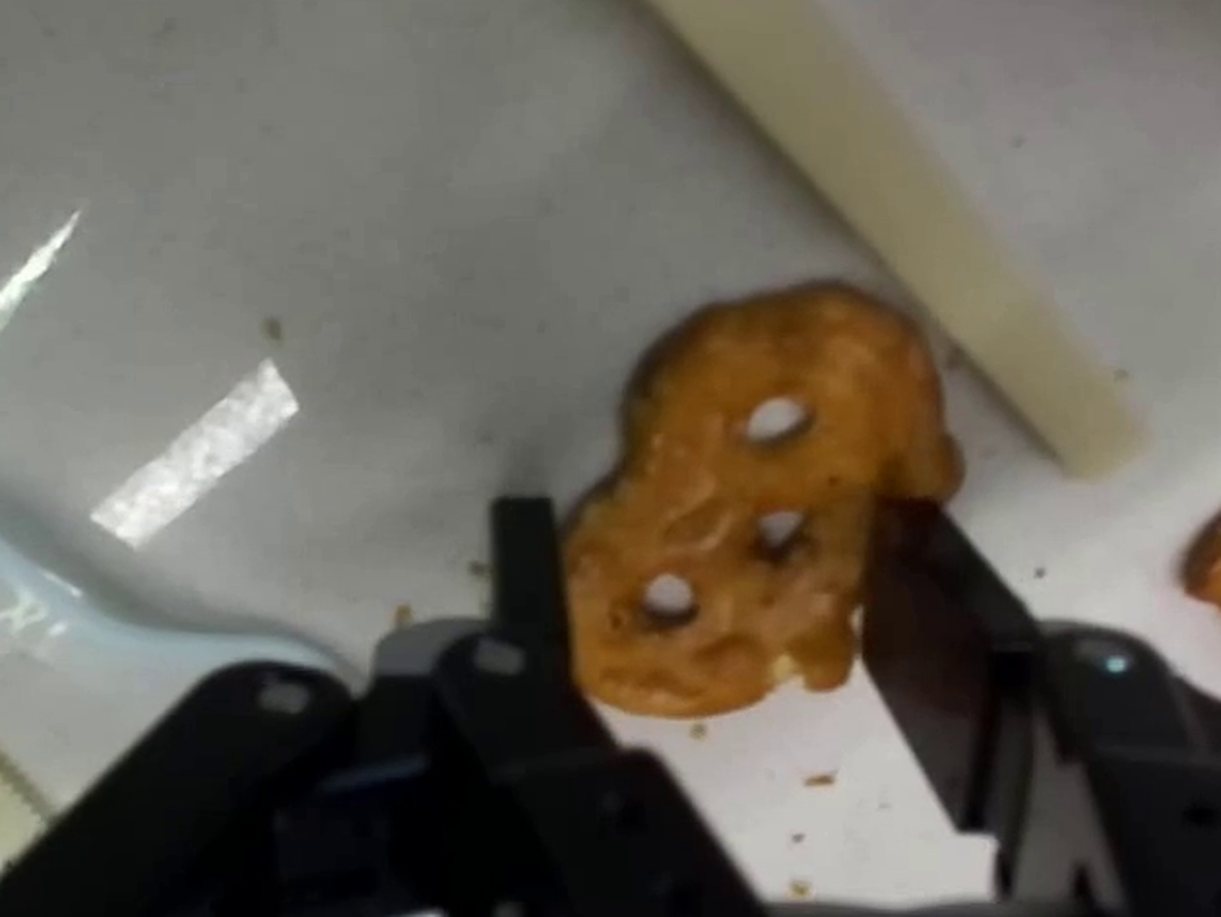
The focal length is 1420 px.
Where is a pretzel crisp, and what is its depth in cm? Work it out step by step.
Pixel: (731, 506)
Edges: (667, 716), (861, 295)
Size in pixels = sqrt((861 - 667)**2 + (716 - 295)**2) = 464 px
Actual size ~ 6.0 cm
Depth = focal length * actual size / size in pixels = 1420 * 6.0 / 464 = 18.4 cm
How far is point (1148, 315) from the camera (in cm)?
16.3
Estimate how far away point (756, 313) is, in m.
0.161
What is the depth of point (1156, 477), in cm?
17.3
